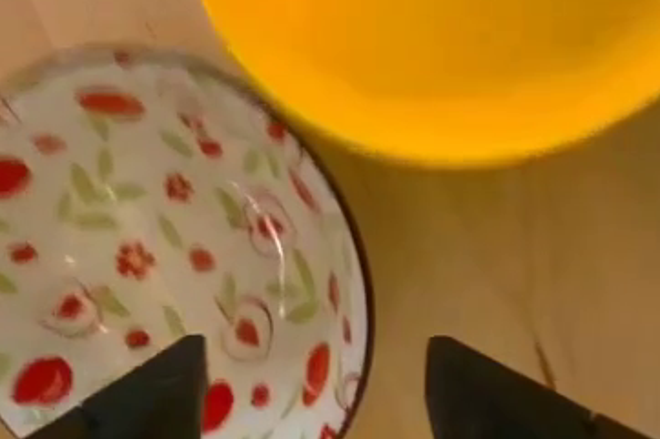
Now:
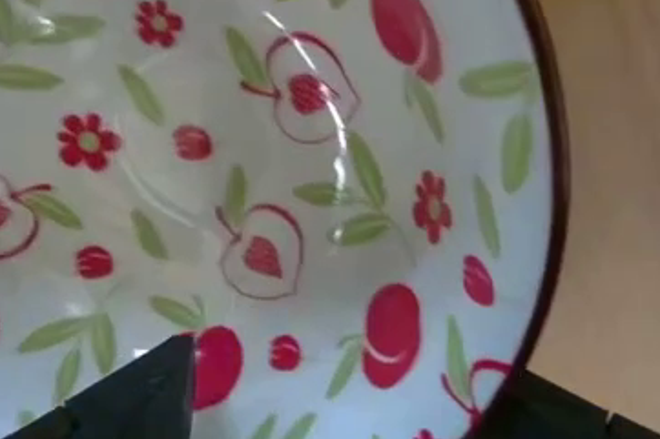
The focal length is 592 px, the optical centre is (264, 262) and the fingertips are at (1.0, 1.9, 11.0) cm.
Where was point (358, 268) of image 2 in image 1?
[305, 336]
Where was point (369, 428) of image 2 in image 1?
[300, 431]
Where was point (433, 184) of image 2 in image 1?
[333, 279]
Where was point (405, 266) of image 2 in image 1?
[325, 330]
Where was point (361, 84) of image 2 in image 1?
[296, 222]
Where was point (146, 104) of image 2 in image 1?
[172, 236]
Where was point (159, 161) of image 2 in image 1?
[179, 271]
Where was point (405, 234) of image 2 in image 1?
[326, 310]
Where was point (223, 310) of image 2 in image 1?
[222, 369]
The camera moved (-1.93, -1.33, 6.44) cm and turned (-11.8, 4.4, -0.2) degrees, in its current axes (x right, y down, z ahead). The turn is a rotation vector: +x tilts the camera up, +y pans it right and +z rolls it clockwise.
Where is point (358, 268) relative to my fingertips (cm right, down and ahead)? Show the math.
In image 1: (305, 336)
Lens distortion: small
With the camera's turn undone = (305, 336) rotated by (11.8, -4.4, 0.2) degrees = (259, 214)
Shift in x = 259 - 358 = -99 px
Pixels from centre = 259 - 264 = -5 px
Depth = (focal length * move right - pixels from centre * move ahead) / shift = (592 * (-1.93) - (-5) * 6.44) / (-99) = (-1142.56 - (-32.2)) / (-99) = -1110.36 / (-99) = 11.2 cm
Right of the camera = (x - centre x) * depth / focal length = (358 - 264) * 11.2 / 592 = 1.8 cm
Down from the camera = (y - centre y) * depth / focal length = (268 - 262) * 11.2 / 592 = 0.1 cm
From the fingertips = (right, down, depth) - fingertips = (1.8, 0.1, 11.2) - (1.0, 1.9, 11.0) = (0.8, -1.8, 0.2) cm
Between the fingers? maybe
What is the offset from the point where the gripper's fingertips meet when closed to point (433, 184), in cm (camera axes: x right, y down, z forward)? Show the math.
In image 1: (333, 279)
Lens distortion: small
With the camera's turn undone = (333, 279) rotated by (11.8, -4.4, 0.2) degrees = (288, 156)
Shift in x = 288 - 433 = -145 px
Pixels from centre = 288 - 264 = 24 px
Depth = (focal length * move right - pixels from centre * move ahead) / shift = (592 * (-1.93) - 24 * 6.44) / (-145) = (-1142.56 - 154.56) / (-145) = -1297.12 / (-145) = 8.9 cm
Right of the camera = (x - centre x) * depth / focal length = (433 - 264) * 8.9 / 592 = 2.5 cm
Down from the camera = (y - centre y) * depth / focal length = (184 - 262) * 8.9 / 592 = -1.2 cm
From the fingertips = (right, down, depth) - fingertips = (2.5, -1.2, 8.9) - (1.0, 1.9, 11.0) = (1.5, -3.1, -2.1) cm
Between the fingers? no
